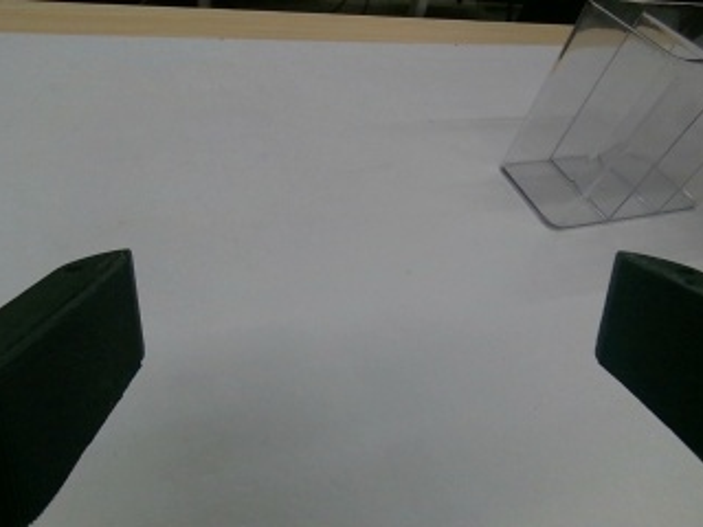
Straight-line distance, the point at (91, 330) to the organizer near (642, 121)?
Somewhere around 23.6 centimeters.
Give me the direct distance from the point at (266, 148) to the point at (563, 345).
Roughly 18.6 centimeters.
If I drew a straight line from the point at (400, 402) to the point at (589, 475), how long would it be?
approx 7.6 centimeters
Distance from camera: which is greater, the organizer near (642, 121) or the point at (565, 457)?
My answer is the organizer near (642, 121).
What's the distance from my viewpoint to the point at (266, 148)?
About 27.2 centimeters.
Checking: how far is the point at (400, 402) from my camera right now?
I'd say 18.6 centimeters.
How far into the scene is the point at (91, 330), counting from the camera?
About 7.2 centimeters from the camera.
